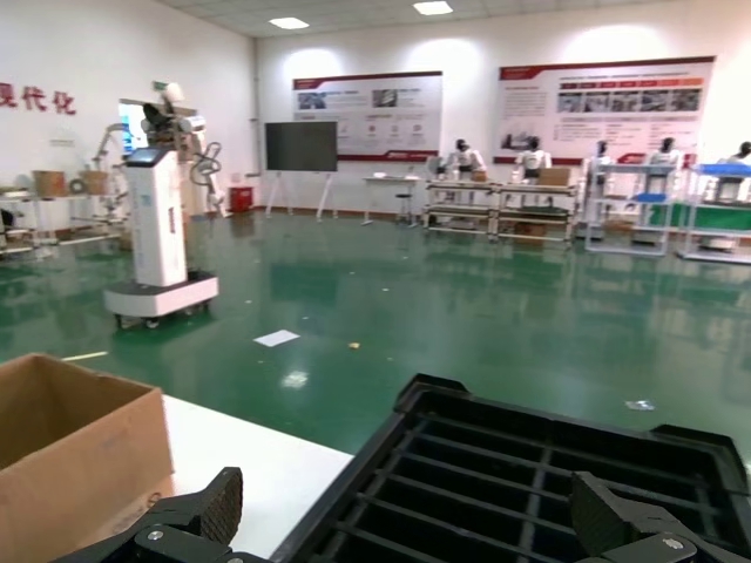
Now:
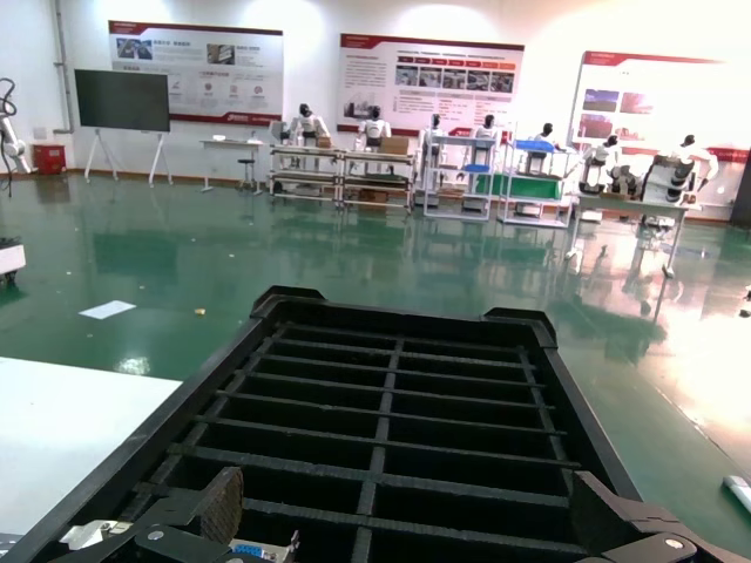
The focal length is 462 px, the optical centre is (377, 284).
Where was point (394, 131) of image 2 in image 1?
[555, 161]
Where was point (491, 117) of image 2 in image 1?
[669, 140]
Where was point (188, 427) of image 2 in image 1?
[328, 535]
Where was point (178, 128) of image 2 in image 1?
[345, 167]
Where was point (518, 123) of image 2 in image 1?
[705, 145]
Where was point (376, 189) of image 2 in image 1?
[532, 222]
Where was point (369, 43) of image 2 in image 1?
[529, 74]
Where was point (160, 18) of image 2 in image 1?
[334, 72]
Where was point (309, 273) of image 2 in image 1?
[460, 307]
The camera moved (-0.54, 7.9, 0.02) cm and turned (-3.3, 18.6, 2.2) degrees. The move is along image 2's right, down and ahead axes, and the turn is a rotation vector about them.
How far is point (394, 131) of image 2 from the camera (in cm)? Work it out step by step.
In image 1: (555, 161)
Lens distortion: small
Without the rotation = (555, 161) rotated by (3.3, -18.6, -2.2) degrees = (393, 137)
Shift in y = 137 - 131 = 6 px, too small to triangulate
Depth ≈ 613.1 cm
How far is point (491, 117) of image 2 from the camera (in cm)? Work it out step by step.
In image 1: (669, 140)
Lens distortion: small
Without the rotation = (669, 140) rotated by (3.3, -18.6, -2.2) degrees = (488, 124)
Shift in y = 124 - 117 = 7 px, too small to triangulate
Depth ≈ 586.9 cm
